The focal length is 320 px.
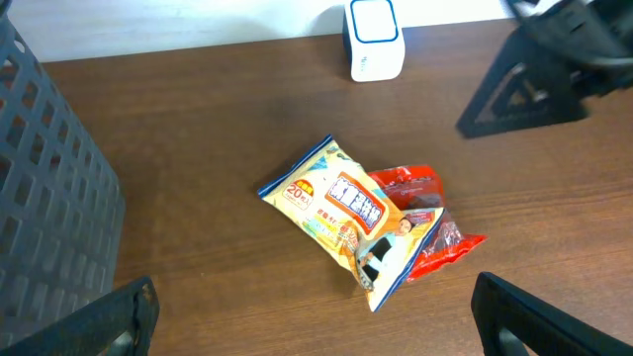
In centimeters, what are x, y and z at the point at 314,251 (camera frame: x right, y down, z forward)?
(-0.4, 9.3, 41.3)

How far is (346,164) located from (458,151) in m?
0.203

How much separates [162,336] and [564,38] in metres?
0.448

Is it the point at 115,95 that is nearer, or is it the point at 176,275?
the point at 176,275

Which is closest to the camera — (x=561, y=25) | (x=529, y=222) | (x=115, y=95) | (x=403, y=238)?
(x=561, y=25)

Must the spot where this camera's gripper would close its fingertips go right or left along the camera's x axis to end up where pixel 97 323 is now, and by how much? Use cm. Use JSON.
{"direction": "left", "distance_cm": 4.7}

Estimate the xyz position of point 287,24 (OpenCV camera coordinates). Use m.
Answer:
(-0.056, -0.290, 0.598)

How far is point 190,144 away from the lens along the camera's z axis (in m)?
0.488

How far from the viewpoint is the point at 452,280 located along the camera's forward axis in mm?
402

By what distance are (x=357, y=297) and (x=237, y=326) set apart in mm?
144

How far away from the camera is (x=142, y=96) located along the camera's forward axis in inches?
20.98

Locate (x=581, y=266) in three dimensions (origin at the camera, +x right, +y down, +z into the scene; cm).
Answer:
(34.5, 11.5, 41.5)

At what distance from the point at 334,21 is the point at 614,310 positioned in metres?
0.609

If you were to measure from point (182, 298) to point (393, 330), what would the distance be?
0.251m

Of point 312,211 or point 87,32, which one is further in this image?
point 87,32

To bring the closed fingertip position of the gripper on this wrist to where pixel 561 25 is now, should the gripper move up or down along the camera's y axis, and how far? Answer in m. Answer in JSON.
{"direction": "up", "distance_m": 0.127}

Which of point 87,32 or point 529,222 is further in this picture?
point 87,32

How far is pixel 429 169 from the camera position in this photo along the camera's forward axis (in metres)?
0.465

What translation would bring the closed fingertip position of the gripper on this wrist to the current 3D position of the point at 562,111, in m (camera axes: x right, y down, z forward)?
(0.150, -0.075, 0.098)

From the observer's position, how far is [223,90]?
546 millimetres

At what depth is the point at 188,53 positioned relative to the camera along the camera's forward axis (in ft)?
1.924

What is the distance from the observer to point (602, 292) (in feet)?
1.315

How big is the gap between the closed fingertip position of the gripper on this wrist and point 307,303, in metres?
0.309

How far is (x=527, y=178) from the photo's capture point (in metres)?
0.480

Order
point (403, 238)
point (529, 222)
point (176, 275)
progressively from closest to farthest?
point (403, 238)
point (176, 275)
point (529, 222)

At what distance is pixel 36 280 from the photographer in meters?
0.238

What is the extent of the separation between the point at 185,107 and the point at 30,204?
318 millimetres
